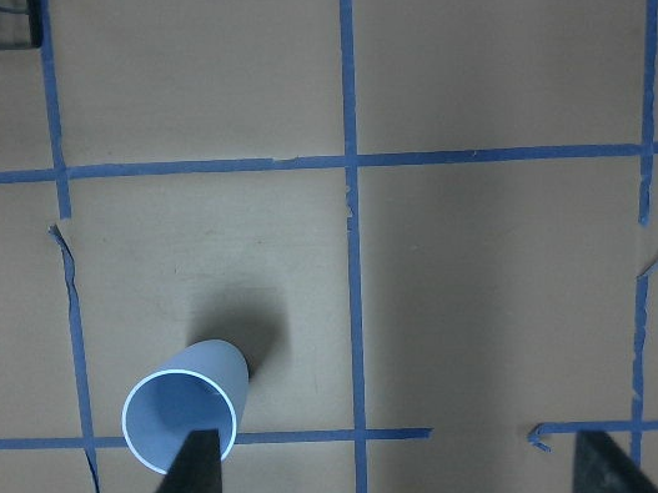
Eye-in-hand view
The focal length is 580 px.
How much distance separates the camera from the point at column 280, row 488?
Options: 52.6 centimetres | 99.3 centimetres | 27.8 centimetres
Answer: 52.6 centimetres
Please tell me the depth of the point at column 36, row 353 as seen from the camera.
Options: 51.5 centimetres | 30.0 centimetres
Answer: 51.5 centimetres
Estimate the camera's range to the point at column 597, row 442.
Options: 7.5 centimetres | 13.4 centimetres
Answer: 13.4 centimetres
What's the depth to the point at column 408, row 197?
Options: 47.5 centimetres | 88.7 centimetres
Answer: 47.5 centimetres
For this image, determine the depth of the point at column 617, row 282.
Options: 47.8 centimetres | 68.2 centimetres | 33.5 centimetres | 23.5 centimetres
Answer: 47.8 centimetres
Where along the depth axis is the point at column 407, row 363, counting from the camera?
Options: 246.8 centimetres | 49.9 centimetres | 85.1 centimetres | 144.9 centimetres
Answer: 49.9 centimetres
